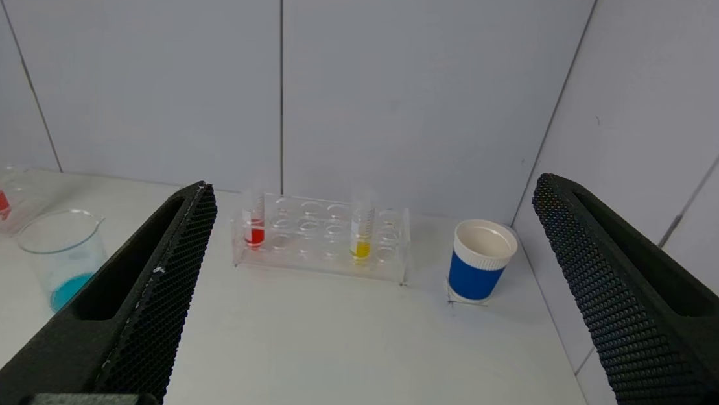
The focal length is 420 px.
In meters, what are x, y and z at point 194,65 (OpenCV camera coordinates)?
(-0.240, -0.199, 0.603)

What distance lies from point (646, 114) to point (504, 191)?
28.5 centimetres

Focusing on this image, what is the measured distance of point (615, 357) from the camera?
0.292ft

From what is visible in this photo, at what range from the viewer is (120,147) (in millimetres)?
693

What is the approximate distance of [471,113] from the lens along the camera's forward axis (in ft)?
2.037

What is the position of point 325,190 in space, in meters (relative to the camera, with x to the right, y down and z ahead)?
(-0.058, -0.020, 0.712)

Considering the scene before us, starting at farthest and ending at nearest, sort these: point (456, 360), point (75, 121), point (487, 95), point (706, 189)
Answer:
point (75, 121) > point (487, 95) > point (456, 360) > point (706, 189)

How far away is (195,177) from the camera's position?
716 mm

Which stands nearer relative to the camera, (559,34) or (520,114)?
(559,34)

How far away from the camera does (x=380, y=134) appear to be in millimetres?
647

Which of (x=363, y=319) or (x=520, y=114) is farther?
(x=520, y=114)

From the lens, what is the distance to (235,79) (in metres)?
0.611

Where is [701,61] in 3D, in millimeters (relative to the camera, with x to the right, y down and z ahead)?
(282, -116, 361)

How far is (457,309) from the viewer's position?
1.794 ft

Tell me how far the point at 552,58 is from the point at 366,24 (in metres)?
0.251

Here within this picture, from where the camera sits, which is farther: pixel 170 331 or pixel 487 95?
pixel 487 95

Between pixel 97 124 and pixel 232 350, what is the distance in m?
0.459

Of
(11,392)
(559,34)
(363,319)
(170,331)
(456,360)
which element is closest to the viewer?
(11,392)

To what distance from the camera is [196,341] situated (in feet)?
1.529

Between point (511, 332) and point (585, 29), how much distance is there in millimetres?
393

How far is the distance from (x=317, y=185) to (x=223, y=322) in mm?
289

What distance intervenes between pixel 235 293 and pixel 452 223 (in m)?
0.364

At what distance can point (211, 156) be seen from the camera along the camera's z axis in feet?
2.264
